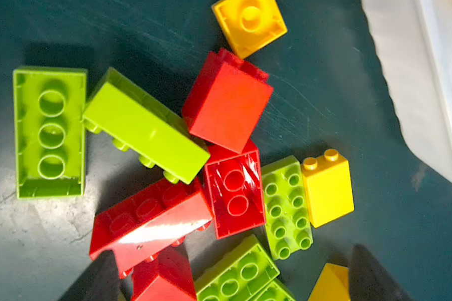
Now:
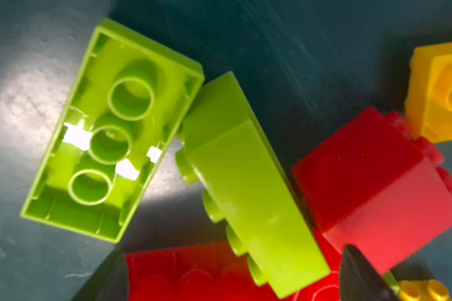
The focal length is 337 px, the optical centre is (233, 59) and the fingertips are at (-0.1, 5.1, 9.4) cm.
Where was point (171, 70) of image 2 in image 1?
[67, 78]
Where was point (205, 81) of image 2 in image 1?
[90, 76]
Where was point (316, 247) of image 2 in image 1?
[192, 143]
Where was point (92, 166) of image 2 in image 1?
[47, 153]
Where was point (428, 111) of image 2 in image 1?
[235, 39]
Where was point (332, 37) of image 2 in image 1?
[163, 20]
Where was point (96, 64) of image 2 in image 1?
[23, 92]
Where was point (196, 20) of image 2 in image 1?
[77, 46]
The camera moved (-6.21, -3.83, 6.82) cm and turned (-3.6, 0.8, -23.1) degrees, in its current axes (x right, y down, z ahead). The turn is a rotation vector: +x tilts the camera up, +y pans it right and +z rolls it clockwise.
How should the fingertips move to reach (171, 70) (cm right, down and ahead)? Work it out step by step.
In image 1: (67, 78)
Lens distortion: small
With the camera's turn undone = (67, 78) rotated by (3.6, -0.8, 23.1) degrees = (71, -11)
Parallax in x = 71 - 171 = -100 px
Pixels from centre = 71 - 233 = -162 px
Depth = (focal length * move right - pixels from centre * move ahead) / parallax = (337 * (-6.21) - (-162) * 6.82) / (-100) = (-2092.77 - (-1104.84)) / (-100) = -987.93 / (-100) = 9.9 cm
Right of the camera = (x - centre x) * depth / focal length = (171 - 233) * 9.9 / 337 = -1.8 cm
Down from the camera = (y - centre y) * depth / focal length = (70 - 59) * 9.9 / 337 = 0.3 cm
Offset = (right, down, depth) - fingertips = (-1.8, 0.3, 9.9) - (-0.1, 5.1, 9.4) = (-1.7, -4.8, 0.5) cm
Between the fingers? no
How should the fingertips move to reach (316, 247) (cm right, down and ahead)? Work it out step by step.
In image 1: (192, 143)
Lens distortion: small
With the camera's turn undone = (192, 143) rotated by (3.6, -0.8, 23.1) degrees = (163, 98)
Parallax in x = 163 - 316 = -153 px
Pixels from centre = 163 - 233 = -70 px
Depth = (focal length * move right - pixels from centre * move ahead) / parallax = (337 * (-6.21) - (-70) * 6.82) / (-153) = (-2092.77 - (-477.4)) / (-153) = -1615.37 / (-153) = 10.6 cm
Right of the camera ≈ 2.6 cm
Down from the camera ≈ 5.5 cm
Offset = (right, down, depth) - fingertips = (2.6, 5.5, 10.6) - (-0.1, 5.1, 9.4) = (2.7, 0.4, 1.2) cm
Between the fingers? maybe
